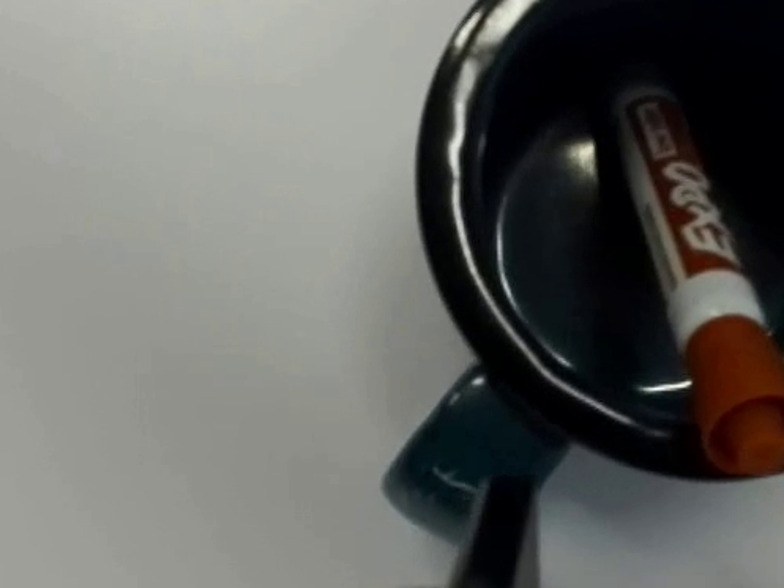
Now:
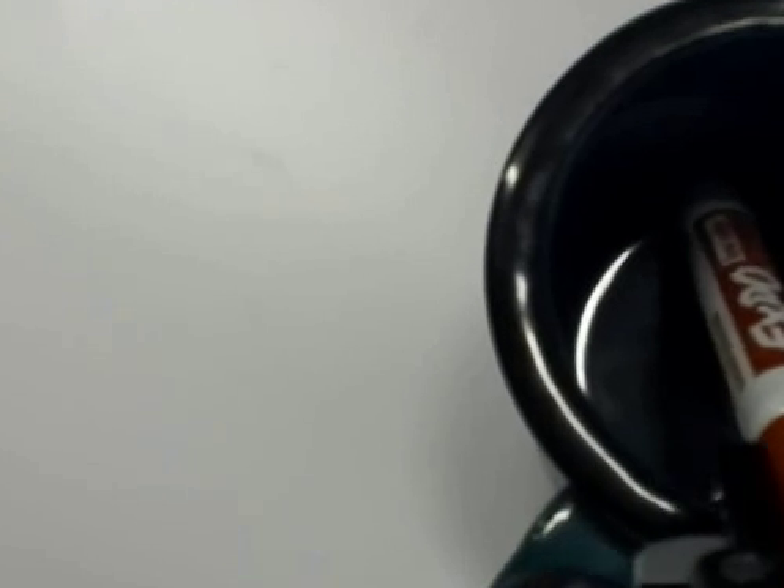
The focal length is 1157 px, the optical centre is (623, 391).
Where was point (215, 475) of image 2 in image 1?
[147, 305]
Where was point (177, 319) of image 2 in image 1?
[111, 149]
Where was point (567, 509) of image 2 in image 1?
[482, 380]
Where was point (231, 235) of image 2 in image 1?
[166, 68]
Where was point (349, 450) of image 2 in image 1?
[278, 290]
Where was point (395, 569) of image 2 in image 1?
[318, 406]
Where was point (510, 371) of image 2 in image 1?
[437, 253]
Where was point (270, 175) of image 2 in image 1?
[207, 10]
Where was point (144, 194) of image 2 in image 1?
[78, 18]
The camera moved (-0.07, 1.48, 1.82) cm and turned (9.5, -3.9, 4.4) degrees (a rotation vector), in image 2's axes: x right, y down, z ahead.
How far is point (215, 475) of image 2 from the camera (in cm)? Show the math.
Match in image 1: (147, 305)
Lens distortion: small
Corrected for the turn = (147, 305) rotated by (-9.5, 3.9, -4.4) degrees = (237, 530)
Parallax in y = 530 - 475 = 55 px
Pixels from centre = 530 - 391 = 139 px
Depth = (focal length · move down - pixels from centre · move ahead) / parallax = (1157 · 1.48 - 139 · 1.82) / 55 = (1712.36 - 252.98) / 55 = 1459.38 / 55 = 26.5 cm
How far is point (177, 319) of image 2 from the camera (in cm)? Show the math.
Match in image 1: (111, 149)
Lens distortion: small
Corrected for the turn = (111, 149) rotated by (-9.5, 3.9, -4.4) degrees = (202, 383)
Parallax in y = 383 - 319 = 64 px
Pixels from centre = 383 - 391 = -8 px
Depth = (focal length · move down - pixels from centre · move ahead) / parallax = (1157 · 1.48 - (-8) · 1.82) / 64 = (1712.36 - (-14.56)) / 64 = 1726.92 / 64 = 27.0 cm
